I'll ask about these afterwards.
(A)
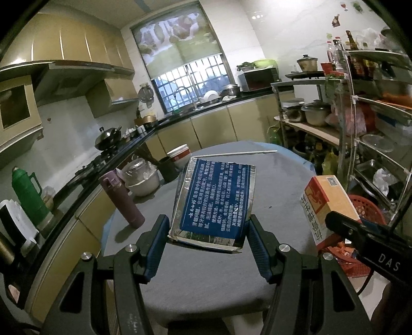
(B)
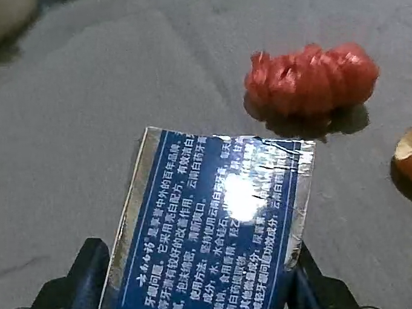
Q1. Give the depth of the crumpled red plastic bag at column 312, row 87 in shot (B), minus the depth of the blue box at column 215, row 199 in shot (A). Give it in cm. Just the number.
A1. 10.9

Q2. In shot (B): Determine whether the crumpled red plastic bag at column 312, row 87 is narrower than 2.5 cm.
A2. No.

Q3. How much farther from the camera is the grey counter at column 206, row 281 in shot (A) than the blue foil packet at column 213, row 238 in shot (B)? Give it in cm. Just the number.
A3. 17.7

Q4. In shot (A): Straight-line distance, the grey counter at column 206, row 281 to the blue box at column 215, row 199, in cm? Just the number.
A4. 26.4

